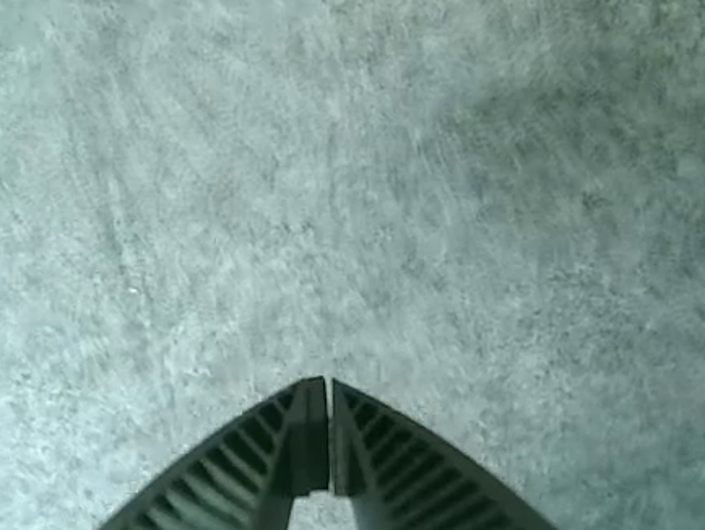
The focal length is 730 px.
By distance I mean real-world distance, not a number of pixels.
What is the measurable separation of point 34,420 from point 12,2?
14.7 centimetres

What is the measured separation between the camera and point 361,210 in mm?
240

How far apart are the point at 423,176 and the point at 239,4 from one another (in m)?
0.09

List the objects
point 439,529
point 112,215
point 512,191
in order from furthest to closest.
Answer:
1. point 112,215
2. point 512,191
3. point 439,529

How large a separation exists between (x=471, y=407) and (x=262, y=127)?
115 millimetres

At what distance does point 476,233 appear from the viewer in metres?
0.23

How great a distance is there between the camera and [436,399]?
0.24m

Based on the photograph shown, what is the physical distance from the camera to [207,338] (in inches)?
9.83

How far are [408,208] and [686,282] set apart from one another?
0.09 m

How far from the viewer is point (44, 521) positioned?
26.1 cm

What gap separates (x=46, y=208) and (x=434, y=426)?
0.15 metres

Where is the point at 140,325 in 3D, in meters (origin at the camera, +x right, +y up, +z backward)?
(-0.073, -0.021, -0.254)

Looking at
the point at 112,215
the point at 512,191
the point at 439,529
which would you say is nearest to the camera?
the point at 439,529

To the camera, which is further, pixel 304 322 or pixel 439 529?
pixel 304 322

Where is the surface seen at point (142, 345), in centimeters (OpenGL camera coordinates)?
(-7.2, -2.8, -25.4)

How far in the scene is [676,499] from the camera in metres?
0.22

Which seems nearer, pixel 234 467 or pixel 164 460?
pixel 234 467

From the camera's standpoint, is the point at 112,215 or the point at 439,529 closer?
the point at 439,529

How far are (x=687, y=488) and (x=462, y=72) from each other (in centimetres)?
14.7

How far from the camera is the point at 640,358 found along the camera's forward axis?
8.84 inches

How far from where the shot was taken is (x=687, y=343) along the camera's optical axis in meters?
0.22

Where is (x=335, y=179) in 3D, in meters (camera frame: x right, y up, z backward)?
(-0.006, 0.028, -0.242)

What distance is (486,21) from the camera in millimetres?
233
